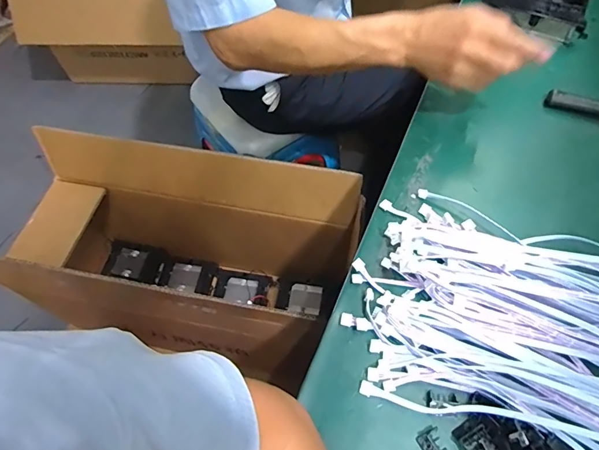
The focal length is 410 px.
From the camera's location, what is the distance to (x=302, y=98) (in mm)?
759

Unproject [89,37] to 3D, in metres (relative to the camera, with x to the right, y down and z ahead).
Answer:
(-0.706, -0.631, 1.395)

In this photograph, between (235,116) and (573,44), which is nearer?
(573,44)

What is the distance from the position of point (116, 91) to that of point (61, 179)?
39.60 inches

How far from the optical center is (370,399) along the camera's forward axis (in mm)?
363

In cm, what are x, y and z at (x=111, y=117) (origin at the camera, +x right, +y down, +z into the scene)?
(-76.4, -43.9, 168.3)

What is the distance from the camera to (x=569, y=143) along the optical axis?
19.52 inches

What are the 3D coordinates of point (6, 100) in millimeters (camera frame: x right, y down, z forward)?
(-1176, -500, 1674)

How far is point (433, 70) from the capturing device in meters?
0.467

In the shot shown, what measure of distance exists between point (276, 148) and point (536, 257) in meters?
0.629

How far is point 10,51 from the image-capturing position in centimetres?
174.5

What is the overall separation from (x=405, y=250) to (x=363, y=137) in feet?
2.852

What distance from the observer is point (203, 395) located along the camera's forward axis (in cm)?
25.1

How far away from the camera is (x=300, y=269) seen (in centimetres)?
93.1

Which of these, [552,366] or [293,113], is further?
[293,113]

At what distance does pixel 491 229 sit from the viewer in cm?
42.5

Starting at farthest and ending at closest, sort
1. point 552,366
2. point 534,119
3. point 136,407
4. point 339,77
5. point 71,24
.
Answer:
point 71,24 → point 339,77 → point 534,119 → point 552,366 → point 136,407

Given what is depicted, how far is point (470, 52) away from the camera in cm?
43.0

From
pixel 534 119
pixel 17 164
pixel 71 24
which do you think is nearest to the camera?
pixel 534 119

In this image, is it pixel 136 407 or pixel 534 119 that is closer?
pixel 136 407

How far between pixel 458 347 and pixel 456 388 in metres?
0.035

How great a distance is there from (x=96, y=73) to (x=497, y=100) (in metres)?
1.525

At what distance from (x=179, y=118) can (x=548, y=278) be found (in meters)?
1.523
